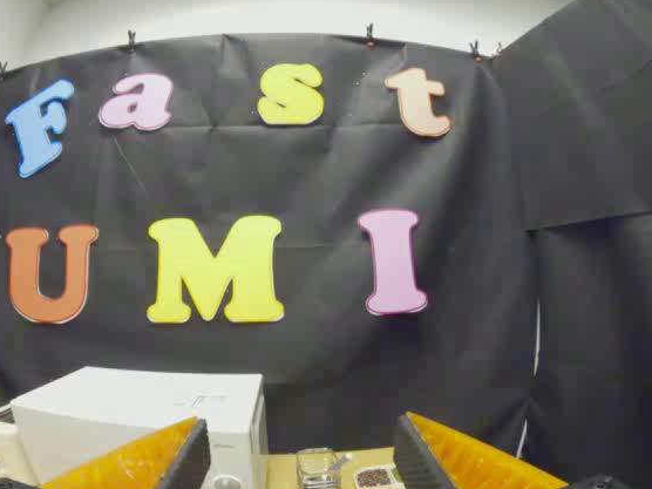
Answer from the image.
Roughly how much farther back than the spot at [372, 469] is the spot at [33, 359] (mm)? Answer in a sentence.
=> That's about 116 mm.
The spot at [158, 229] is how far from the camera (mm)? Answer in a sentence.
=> I'd say 936 mm.
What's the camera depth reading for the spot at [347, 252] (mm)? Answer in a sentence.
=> It's roughly 968 mm from the lens.
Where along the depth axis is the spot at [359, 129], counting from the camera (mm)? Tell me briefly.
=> 1040 mm, roughly.
